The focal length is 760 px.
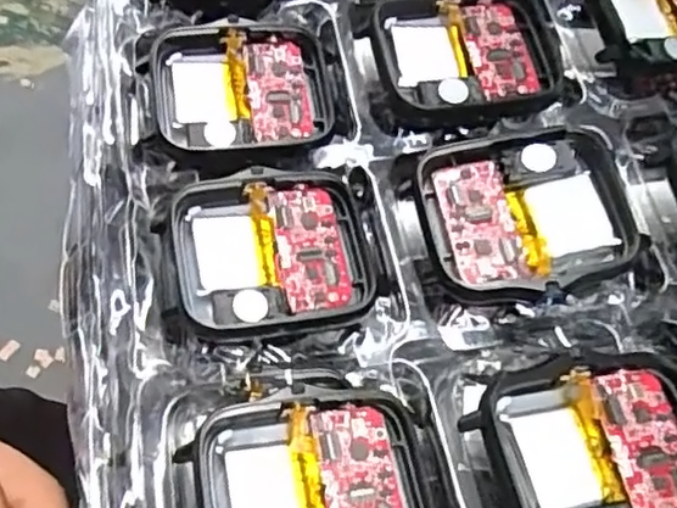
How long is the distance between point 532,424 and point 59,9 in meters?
1.277

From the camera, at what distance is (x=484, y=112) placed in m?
0.186

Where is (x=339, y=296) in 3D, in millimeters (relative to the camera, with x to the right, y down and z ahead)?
(0, 9, 167)

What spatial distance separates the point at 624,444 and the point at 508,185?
6.1 centimetres

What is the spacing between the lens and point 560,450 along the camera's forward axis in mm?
149

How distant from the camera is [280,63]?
0.193 m

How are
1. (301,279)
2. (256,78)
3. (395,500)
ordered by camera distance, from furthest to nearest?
1. (256,78)
2. (301,279)
3. (395,500)

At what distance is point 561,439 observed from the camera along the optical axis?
0.494ft

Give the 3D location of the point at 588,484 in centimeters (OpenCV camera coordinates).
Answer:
(4.7, 4.3, 14.7)

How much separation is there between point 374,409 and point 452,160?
0.200 feet

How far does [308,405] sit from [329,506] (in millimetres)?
20

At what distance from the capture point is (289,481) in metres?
0.147

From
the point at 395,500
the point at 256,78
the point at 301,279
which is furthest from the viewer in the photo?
the point at 256,78

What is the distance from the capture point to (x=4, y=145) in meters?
1.146

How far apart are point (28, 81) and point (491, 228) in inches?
45.40

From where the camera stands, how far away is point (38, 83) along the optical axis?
3.802ft

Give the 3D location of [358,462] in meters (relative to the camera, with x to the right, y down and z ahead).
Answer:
(0.004, 0.041, 0.149)

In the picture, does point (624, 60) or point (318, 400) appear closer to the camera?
point (318, 400)

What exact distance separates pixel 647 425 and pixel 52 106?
45.05 inches

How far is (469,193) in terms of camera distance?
0.575 ft

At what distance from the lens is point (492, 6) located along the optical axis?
0.655 ft

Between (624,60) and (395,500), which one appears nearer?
(395,500)
